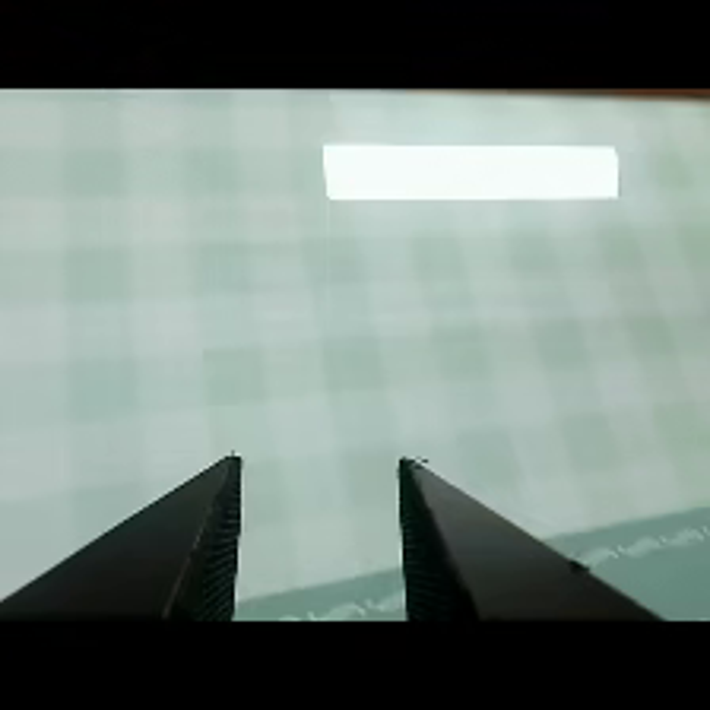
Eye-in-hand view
- Say which is nearer to the lens: the spot at <198, 451> or the spot at <458, 179>.
- the spot at <198, 451>
- Camera distance of the spot at <673, 397>? A rough figure will do.
- 55 cm
- Taking 40 cm as the threshold, is the spot at <524, 283> beyond it from the camera? True or false?
- true
- How much distance separates the camera from the spot at <461, 419>? A rough figure will do.
- 50 cm
- Give me the direct distance from the spot at <185, 340> to the spot at <261, 499>. A rough figure will do.
- 11 cm
